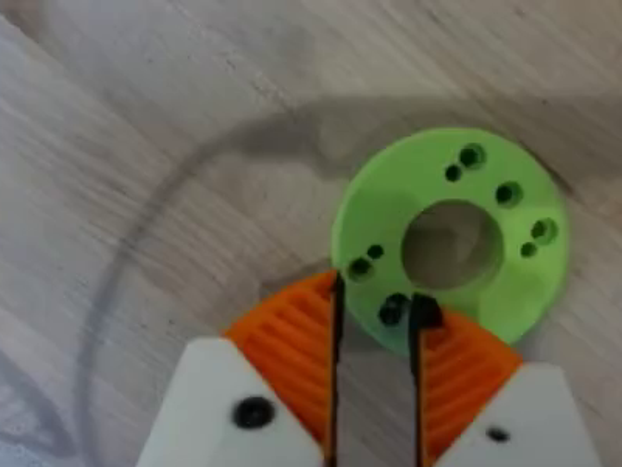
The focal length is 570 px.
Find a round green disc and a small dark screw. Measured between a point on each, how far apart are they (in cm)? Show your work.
Round green disc: pixel (449, 165), depth ≈ 20.1 cm
Small dark screw: pixel (253, 416), depth ≈ 14.4 cm
Offset in the image plane ≈ 9.4 cm
Depth offset = 20.1 - 14.4 = 5.7 cm
Straight-line distance = √(offset in the image plane² + depth offset²) = √(9.4² + 5.7²) = 11.0 cm
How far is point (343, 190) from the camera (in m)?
0.221
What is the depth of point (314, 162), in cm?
21.9
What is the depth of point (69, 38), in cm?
20.7
